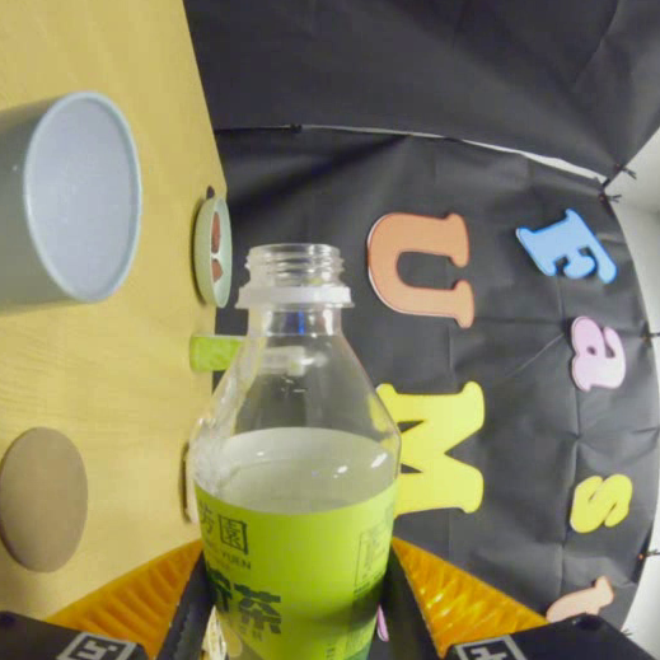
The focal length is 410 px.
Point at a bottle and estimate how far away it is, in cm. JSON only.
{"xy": [294, 441], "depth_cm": 9.9}
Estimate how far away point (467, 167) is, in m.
0.962
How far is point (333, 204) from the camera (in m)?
0.885
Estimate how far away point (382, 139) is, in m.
0.933
